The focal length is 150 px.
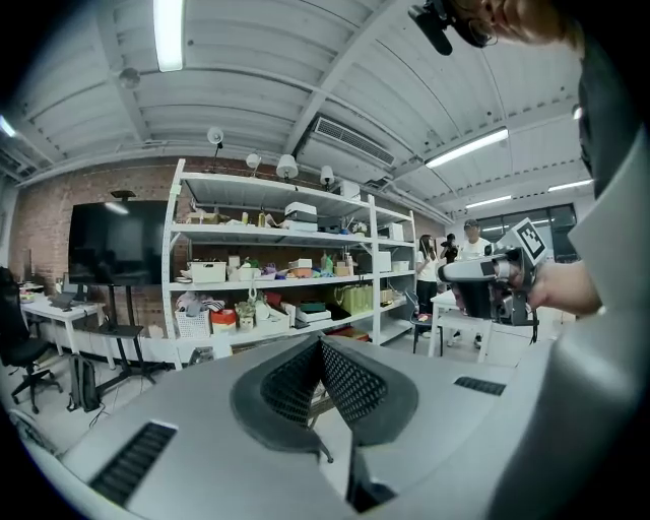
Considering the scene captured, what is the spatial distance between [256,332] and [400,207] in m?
3.571

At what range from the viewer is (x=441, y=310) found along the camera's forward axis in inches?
99.79

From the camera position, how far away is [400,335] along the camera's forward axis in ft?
6.722

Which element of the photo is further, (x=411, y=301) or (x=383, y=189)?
(x=383, y=189)

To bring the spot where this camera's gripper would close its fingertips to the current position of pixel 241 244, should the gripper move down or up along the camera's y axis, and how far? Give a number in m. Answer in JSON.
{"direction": "up", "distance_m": 0.220}

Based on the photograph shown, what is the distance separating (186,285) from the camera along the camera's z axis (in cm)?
84.2

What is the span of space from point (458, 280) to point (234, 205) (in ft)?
6.175

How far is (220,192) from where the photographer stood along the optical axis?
120.9 cm

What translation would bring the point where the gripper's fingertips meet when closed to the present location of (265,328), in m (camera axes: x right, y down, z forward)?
(-0.417, 0.462, 0.941)

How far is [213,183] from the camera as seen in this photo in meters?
1.029

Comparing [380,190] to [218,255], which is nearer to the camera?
[218,255]

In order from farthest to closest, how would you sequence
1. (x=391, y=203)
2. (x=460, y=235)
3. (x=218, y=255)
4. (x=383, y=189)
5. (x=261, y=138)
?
(x=460, y=235)
(x=391, y=203)
(x=383, y=189)
(x=261, y=138)
(x=218, y=255)

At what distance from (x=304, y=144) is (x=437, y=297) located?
2.292 meters

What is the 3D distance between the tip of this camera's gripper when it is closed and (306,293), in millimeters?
1867

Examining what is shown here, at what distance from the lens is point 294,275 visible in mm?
1383

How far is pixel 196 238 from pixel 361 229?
1702 millimetres

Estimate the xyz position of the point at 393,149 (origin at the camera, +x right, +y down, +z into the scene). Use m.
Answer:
(1.139, -1.716, 1.969)

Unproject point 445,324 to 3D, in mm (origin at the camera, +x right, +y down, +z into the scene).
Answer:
(1161, 608, 1136)

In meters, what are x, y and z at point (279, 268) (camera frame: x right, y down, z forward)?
(-0.490, 0.111, 1.807)

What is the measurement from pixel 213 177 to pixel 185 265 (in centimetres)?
95.9

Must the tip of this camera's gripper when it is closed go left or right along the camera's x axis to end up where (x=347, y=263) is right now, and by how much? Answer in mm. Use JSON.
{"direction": "right", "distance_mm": 279}

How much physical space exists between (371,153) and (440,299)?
6.236 feet

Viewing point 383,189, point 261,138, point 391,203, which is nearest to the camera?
point 261,138

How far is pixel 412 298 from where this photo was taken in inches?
65.05

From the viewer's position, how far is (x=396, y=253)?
2.422 meters

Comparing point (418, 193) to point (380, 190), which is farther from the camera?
point (418, 193)

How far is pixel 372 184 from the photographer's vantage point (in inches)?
102.66
